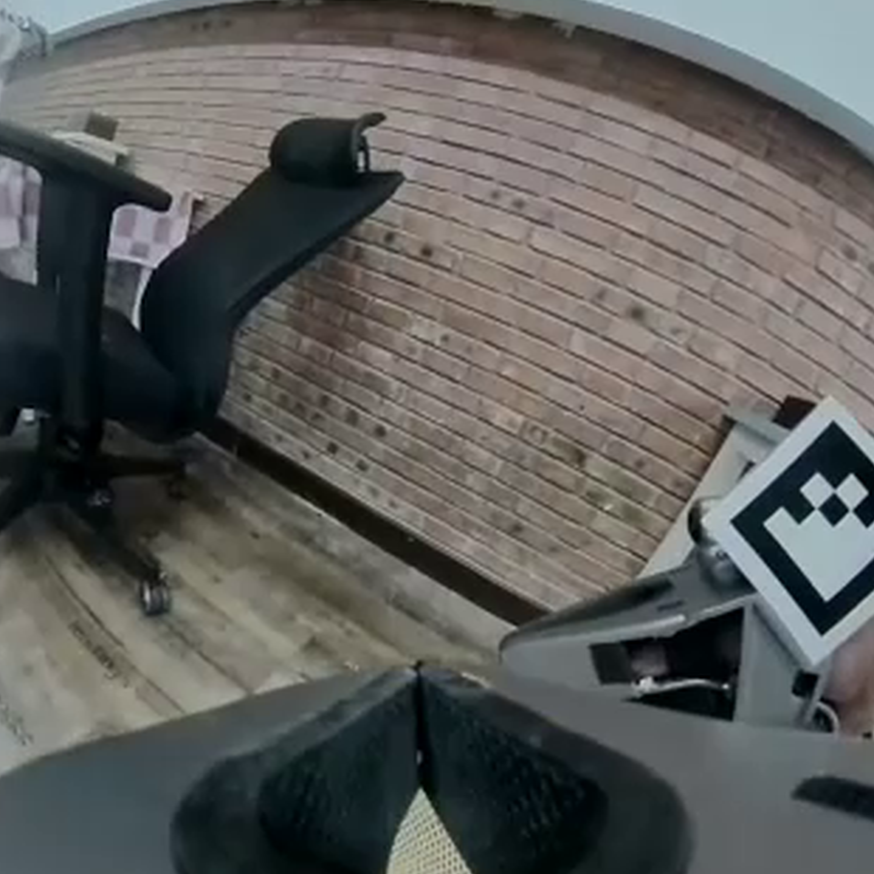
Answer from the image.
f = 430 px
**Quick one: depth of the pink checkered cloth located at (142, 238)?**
Looking through the camera, the pink checkered cloth located at (142, 238) is about 1.054 m away.

